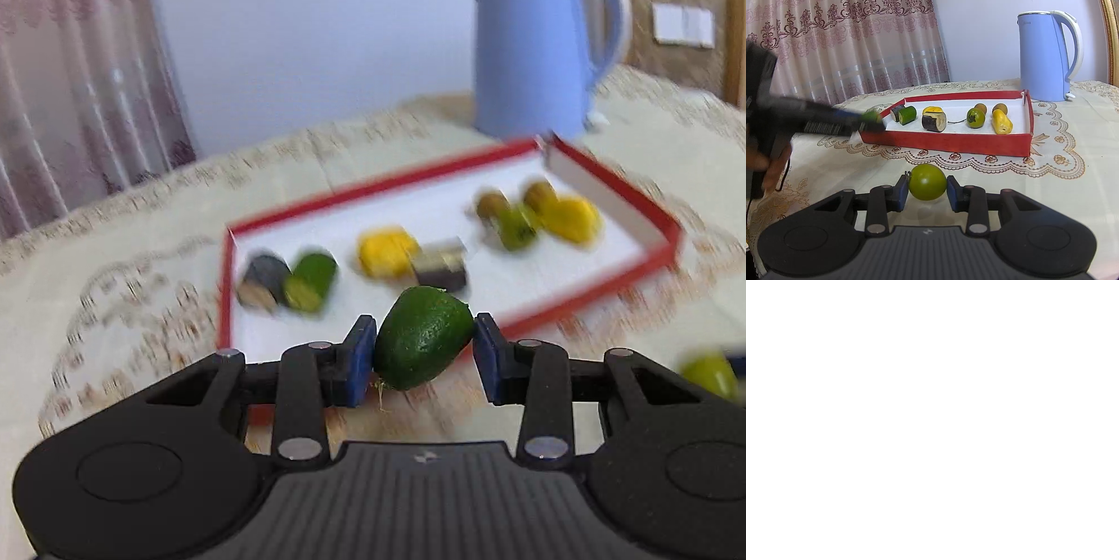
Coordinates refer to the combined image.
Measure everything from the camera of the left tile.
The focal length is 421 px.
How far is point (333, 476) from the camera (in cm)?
5.3
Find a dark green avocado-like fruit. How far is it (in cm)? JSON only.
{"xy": [424, 337], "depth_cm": 13.6}
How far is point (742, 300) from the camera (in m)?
0.238
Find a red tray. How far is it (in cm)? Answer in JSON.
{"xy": [591, 298], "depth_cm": 24.7}
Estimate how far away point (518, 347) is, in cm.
10.8
